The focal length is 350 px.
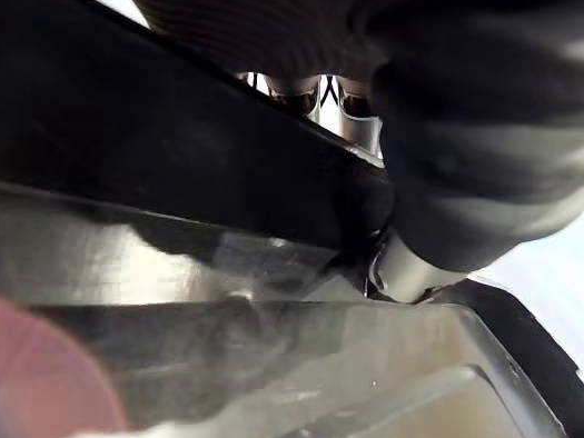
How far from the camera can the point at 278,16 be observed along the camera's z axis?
2.74 inches

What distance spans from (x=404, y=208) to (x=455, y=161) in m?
0.019

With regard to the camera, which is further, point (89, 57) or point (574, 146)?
point (89, 57)

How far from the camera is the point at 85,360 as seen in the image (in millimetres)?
109

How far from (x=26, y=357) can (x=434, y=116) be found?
0.124 m

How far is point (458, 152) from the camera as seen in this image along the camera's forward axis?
60mm

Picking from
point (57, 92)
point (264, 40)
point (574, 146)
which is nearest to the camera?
point (574, 146)

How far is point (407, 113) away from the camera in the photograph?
0.065m

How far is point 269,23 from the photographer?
72mm

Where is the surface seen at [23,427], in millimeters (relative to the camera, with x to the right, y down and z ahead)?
(-70, 55, 94)

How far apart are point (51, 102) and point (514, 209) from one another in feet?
0.382

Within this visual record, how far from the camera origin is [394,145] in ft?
0.237

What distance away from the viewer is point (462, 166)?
2.41 inches

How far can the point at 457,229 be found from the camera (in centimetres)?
7.1

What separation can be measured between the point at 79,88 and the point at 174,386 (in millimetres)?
92

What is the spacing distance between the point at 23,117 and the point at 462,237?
11.7 cm

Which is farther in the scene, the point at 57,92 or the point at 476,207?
the point at 57,92

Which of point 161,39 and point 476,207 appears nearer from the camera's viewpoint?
point 476,207

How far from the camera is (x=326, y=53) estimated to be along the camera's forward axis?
0.074 metres

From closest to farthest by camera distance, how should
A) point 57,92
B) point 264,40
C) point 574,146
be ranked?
point 574,146 < point 264,40 < point 57,92

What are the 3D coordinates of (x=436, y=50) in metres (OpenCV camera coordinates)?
(0.023, -0.026, 0.055)

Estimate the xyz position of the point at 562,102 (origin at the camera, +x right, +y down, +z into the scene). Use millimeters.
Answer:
(36, -16, 45)

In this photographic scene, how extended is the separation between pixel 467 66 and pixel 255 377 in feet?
0.377
